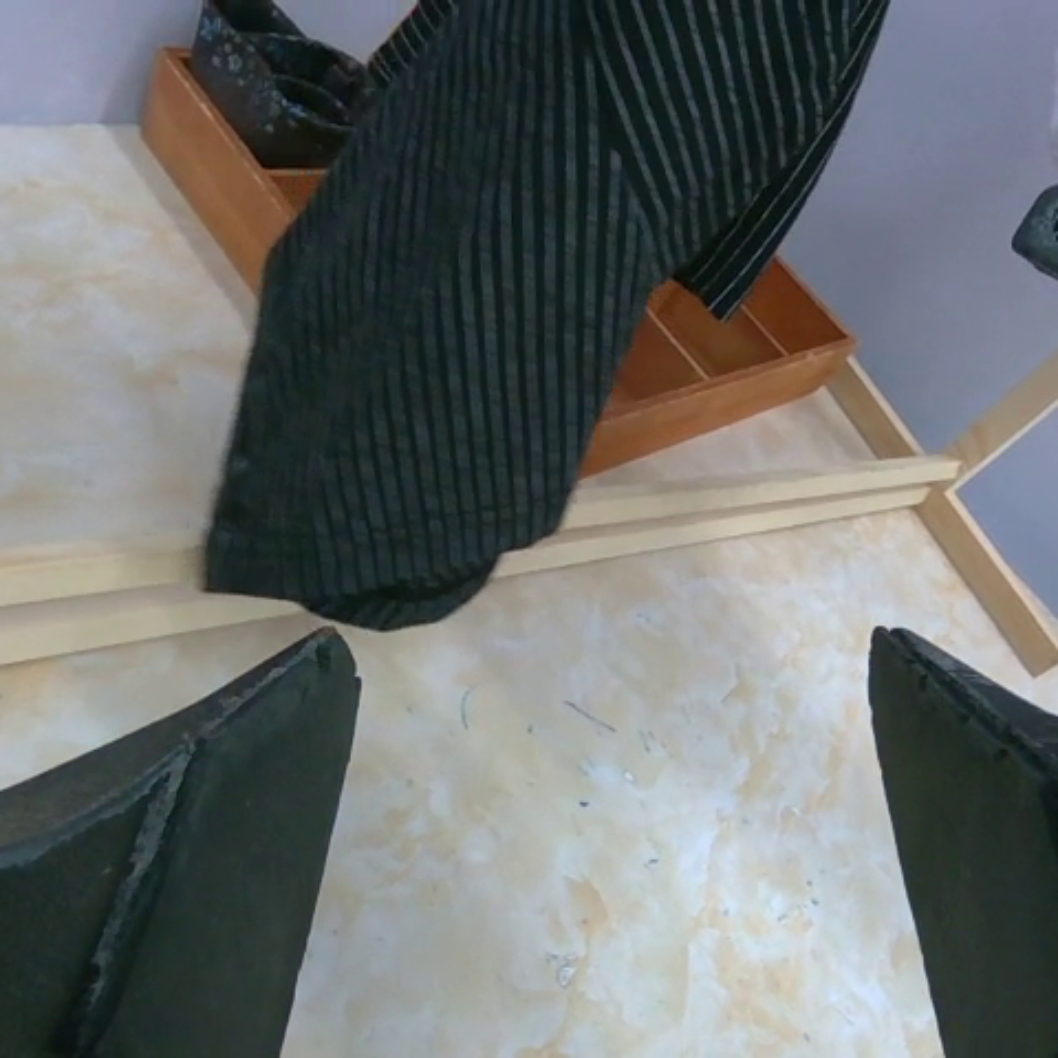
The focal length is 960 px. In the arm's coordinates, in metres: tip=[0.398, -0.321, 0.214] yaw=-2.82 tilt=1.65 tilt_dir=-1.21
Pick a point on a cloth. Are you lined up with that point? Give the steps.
Cloth: at (585, 155)
Where the gripper would land if lowered straight down: (313, 1026)
Gap right in the picture: about -0.018 m (measured parallel to the ground, though from here the point appears right of the landing spot)
Gap up in the picture: about 0.117 m
Picture right, in the arm's axes = (cos(yaw), sin(yaw)) = (cos(-2.82), sin(-2.82)) = (-0.949, -0.316)
Picture up, in the arm's axes = (-sin(yaw), cos(yaw)) = (0.316, -0.949)
Move = gap right * picture right + gap up * picture up = -0.018 * (-0.949, -0.316) + 0.117 * (0.316, -0.949) = (0.054, -0.105) m
Goal = tip + move = (0.398, -0.321) + (0.054, -0.105) = (0.452, -0.426) m
Length of the move = sqrt(0.054^2 + (-0.105)^2) = 0.118 m
Lined up (within 0.02 m)? 0.118 >= 0.02, so no
